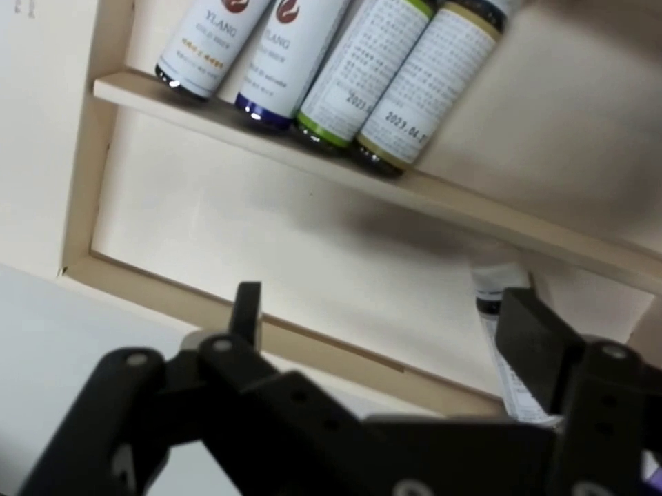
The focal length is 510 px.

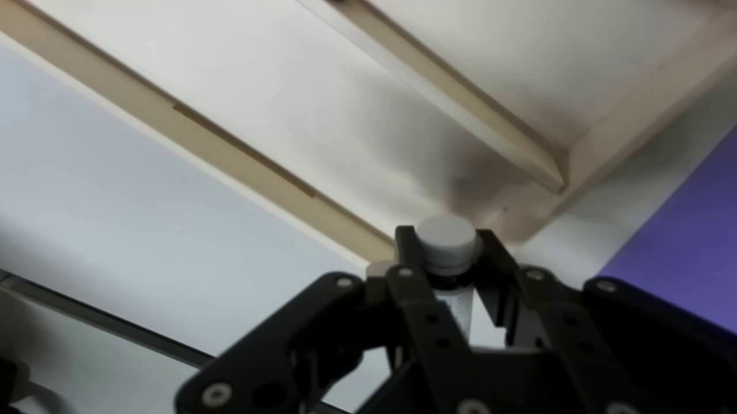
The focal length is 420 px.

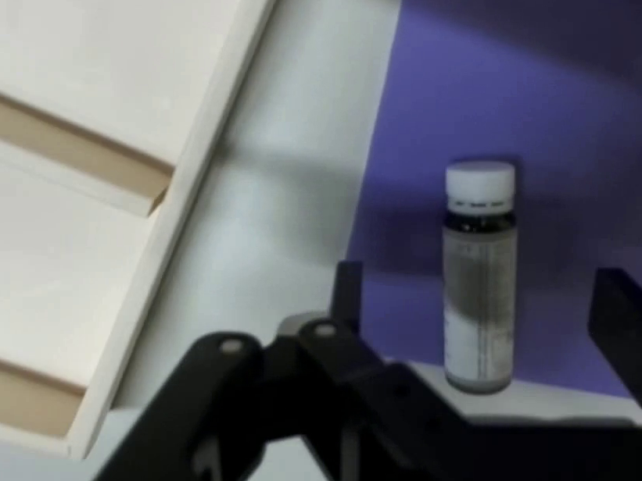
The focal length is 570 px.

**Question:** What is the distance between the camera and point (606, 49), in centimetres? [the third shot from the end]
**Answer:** approximately 19.6 centimeters

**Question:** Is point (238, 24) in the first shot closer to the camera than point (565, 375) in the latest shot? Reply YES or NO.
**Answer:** YES

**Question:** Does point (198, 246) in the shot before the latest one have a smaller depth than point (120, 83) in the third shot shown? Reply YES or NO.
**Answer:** NO

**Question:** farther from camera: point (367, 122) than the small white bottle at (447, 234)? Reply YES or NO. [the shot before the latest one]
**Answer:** YES

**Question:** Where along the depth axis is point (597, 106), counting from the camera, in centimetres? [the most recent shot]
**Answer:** approximately 19.1 centimeters

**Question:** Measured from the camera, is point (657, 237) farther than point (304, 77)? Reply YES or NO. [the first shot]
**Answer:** YES

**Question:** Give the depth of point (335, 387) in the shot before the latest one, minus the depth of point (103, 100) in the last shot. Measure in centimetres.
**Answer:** 12.5 centimeters

